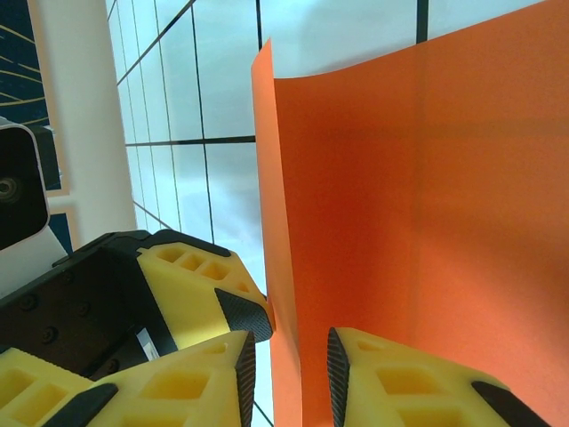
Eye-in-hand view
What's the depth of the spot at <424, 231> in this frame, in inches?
4.5 inches

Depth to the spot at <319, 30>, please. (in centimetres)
14.2 centimetres

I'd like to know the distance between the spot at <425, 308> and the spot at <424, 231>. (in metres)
0.027 metres

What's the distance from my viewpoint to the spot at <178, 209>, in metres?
0.377 metres

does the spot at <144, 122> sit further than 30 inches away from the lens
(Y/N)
N

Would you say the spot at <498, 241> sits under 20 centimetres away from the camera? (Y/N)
Y

